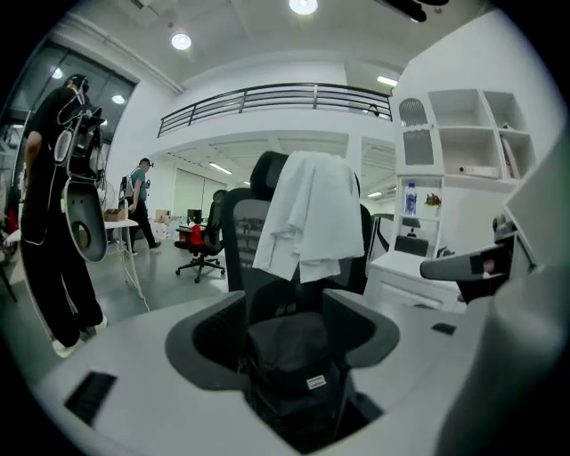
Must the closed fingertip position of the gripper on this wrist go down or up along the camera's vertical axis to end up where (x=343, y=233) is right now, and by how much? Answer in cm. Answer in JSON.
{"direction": "up", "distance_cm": 3.8}

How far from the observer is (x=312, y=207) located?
34.9 centimetres

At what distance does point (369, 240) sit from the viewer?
18.17 inches

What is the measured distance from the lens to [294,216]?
13.15 inches

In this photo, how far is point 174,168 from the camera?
139.51 inches

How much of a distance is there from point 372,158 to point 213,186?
18.258 ft

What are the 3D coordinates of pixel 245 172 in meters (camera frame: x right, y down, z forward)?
(-1.518, -2.072, 4.669)

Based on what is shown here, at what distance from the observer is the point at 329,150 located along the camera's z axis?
3.097m

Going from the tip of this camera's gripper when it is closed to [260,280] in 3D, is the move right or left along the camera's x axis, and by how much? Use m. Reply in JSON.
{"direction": "left", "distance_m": 0.083}

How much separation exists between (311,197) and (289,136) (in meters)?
2.779

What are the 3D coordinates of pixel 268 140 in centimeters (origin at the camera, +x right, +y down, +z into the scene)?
(-40.0, -197.5, 269.7)

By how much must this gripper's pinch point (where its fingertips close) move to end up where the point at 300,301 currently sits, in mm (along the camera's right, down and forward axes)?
(35, 171, 270)

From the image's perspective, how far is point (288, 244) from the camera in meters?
0.373

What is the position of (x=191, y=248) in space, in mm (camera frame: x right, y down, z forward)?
(-1132, 248, 1398)

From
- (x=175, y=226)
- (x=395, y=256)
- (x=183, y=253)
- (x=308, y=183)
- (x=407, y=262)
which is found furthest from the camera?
(x=175, y=226)

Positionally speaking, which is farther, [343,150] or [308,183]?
[343,150]

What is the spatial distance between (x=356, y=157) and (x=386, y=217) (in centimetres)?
122.5

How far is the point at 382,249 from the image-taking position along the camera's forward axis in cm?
137.9

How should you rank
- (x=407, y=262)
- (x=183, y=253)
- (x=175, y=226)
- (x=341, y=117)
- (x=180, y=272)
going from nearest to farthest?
1. (x=407, y=262)
2. (x=180, y=272)
3. (x=341, y=117)
4. (x=183, y=253)
5. (x=175, y=226)

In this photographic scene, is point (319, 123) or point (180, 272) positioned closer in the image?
point (180, 272)

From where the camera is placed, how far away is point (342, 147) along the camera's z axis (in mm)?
2833

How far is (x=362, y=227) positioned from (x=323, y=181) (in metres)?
0.253

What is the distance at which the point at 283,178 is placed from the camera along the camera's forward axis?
0.362 m

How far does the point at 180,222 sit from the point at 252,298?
469.9 cm

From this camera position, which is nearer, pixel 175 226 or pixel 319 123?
pixel 319 123

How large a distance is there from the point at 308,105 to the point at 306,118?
47.8cm

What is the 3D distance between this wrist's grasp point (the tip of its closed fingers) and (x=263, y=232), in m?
0.261
